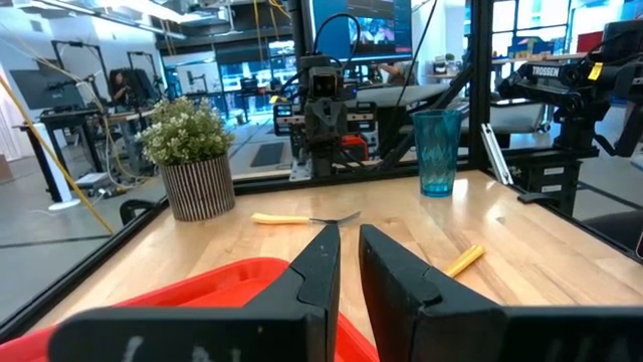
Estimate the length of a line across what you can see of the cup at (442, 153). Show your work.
Real span ≈ 7.5 cm
Edge pixels: (417, 153), (457, 153)
Apparent span = 457 - 417 = 40 px
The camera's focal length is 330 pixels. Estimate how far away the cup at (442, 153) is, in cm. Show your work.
Distance from the camera = focal length * real span / apparent span = 330 * 7.5 / 40 = 61.9 cm
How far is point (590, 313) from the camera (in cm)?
3.4
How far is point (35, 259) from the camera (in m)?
2.451
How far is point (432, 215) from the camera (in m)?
0.560
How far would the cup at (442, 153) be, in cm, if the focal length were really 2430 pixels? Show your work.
Distance from the camera = focal length * real span / apparent span = 2430 * 7.5 / 40 = 455.6 cm
